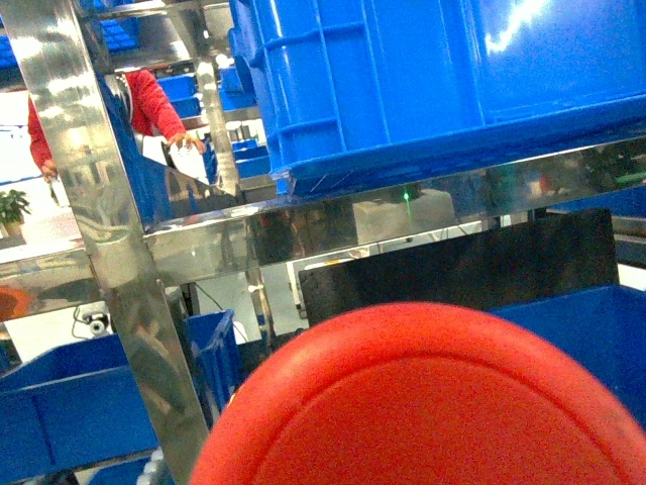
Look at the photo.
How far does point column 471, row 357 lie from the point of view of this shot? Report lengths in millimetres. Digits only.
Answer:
96
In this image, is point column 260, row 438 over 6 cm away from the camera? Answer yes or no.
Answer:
yes
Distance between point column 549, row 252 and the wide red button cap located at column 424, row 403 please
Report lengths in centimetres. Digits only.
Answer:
64.7
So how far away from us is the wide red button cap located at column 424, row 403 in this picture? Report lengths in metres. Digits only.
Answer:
0.097
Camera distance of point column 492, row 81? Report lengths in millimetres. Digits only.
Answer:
288
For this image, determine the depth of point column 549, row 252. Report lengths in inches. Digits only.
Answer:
25.7
